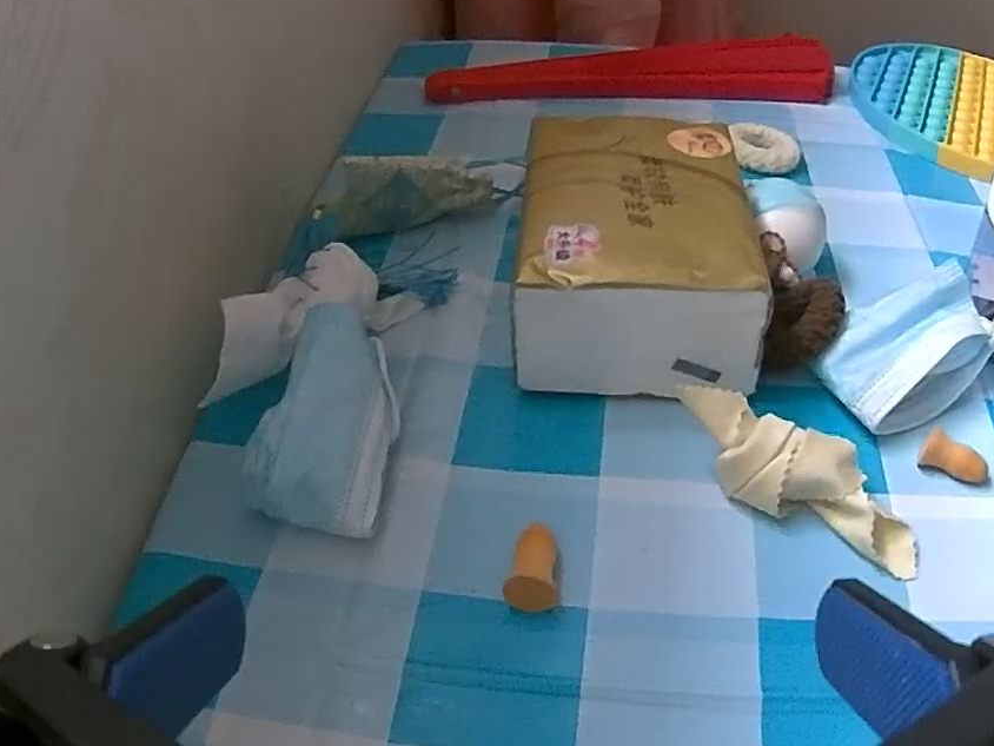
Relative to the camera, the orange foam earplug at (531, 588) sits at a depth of 0.277 m.
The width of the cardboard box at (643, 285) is 0.093 m.
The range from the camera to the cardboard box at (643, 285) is 0.315 m.
